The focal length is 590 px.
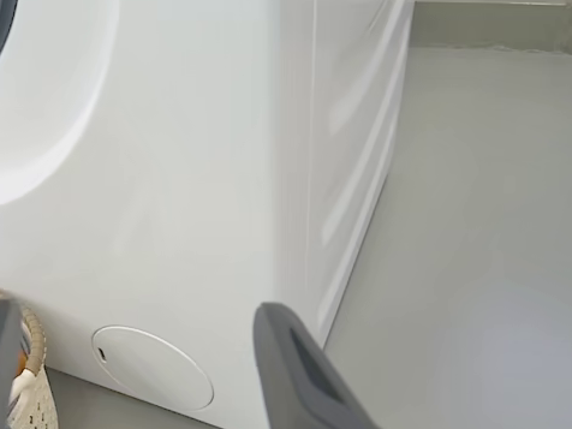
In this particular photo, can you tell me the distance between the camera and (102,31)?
27.9cm

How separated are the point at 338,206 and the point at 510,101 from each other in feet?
1.684

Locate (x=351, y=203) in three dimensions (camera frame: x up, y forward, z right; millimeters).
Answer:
(9, 544, 52)

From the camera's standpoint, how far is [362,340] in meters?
0.586

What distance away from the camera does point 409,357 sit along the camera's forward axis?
573 mm

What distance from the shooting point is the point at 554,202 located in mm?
736

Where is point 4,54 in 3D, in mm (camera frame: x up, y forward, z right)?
(94, 321, -160)

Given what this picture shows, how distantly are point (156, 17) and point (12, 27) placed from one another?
10.5 cm

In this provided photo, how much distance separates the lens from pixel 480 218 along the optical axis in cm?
71.8

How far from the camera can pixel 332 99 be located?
1.220 ft

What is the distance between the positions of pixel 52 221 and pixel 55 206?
0.018 meters

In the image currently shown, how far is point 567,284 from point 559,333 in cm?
6.6

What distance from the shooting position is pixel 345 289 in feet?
2.027

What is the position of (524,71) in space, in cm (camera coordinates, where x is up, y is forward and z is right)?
(20.0, 95.6, 32.2)

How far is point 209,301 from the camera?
0.378m

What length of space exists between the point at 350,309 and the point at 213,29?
40.6cm

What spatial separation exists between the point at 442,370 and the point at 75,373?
1.046ft

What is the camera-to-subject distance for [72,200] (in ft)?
1.174
